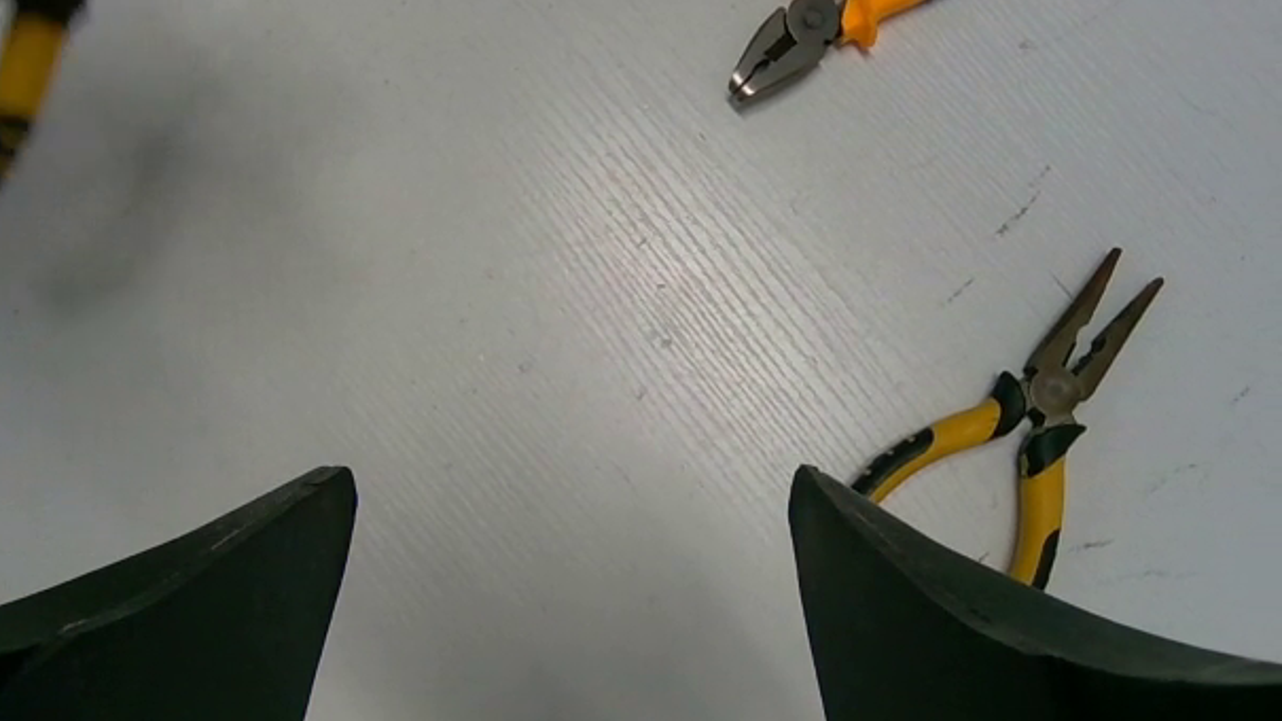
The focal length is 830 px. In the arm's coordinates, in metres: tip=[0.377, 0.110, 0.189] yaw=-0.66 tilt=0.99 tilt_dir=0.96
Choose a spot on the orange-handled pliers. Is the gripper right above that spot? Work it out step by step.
Orange-handled pliers: at (827, 15)
Going straight down, the gripper lands at: (617, 489)
Gap right in the image ≈ 0.079 m
Gap up in the image ≈ 0.182 m
Image right, in the arm's axes = (cos(yaw), sin(yaw)) = (cos(-0.66), sin(-0.66)) = (0.790, -0.613)
Image up, in the arm's axes = (-sin(yaw), cos(yaw)) = (0.613, 0.790)
Move = gap right × image right + gap up × image up = 0.079 × (0.790, -0.613) + 0.182 × (0.613, 0.790) = (0.174, 0.095) m
Target = tip + move = (0.377, 0.110) + (0.174, 0.095) = (0.551, 0.205) m
Distance to move = √(0.174² + 0.095²) = 0.198 m
Lined up (within 0.02 m)? 0.198 ≥ 0.02, so no
